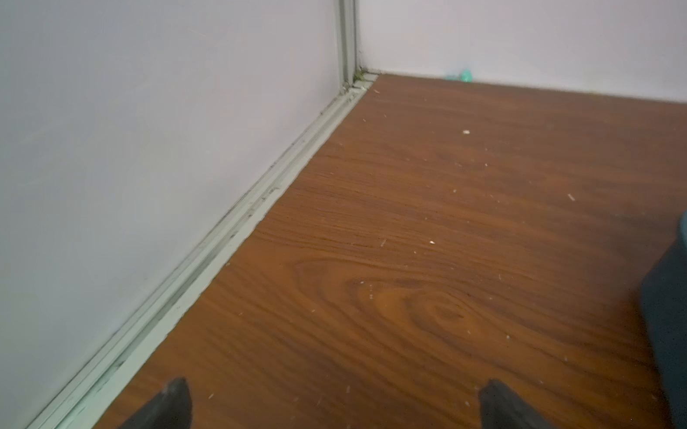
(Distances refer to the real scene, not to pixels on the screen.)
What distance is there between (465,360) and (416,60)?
16.30 inches

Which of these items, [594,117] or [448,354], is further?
[594,117]

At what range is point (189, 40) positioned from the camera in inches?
9.70

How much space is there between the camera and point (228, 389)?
0.182 metres

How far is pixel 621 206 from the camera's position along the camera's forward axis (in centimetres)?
25.7

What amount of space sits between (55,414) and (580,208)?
17.25 inches

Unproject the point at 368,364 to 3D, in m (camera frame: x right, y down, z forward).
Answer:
(0.015, 0.088, 0.188)

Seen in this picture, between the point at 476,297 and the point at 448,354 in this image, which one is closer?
the point at 448,354

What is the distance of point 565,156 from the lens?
0.997 feet

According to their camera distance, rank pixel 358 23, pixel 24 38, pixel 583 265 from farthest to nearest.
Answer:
pixel 358 23
pixel 583 265
pixel 24 38

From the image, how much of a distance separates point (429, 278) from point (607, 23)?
383 millimetres

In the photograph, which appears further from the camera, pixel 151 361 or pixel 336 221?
pixel 336 221

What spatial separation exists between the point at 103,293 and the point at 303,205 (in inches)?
7.18

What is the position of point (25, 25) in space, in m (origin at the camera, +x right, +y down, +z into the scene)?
(-0.185, -0.104, 0.158)

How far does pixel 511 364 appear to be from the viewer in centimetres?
18.3

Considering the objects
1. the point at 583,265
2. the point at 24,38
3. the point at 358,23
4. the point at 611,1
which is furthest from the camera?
the point at 358,23

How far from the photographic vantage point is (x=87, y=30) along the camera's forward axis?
0.601 ft

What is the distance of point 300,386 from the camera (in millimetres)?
182

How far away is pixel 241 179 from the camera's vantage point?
34.0 cm

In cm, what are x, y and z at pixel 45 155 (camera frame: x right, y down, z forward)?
(-19.7, -3.7, 18.2)

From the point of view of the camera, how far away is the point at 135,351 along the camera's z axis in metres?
0.212

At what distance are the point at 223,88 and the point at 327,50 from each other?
202 millimetres

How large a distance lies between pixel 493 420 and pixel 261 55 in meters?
0.354
